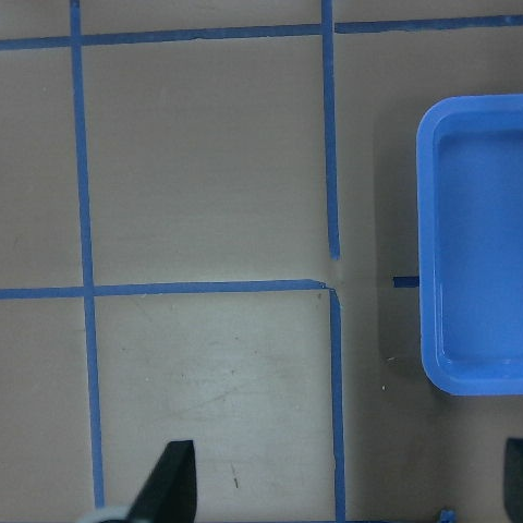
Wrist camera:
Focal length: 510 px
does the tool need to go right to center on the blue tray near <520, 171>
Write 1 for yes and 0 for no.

1

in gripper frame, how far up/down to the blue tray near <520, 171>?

0.107 meters up.

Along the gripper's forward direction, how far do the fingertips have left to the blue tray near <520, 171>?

0.328 meters.

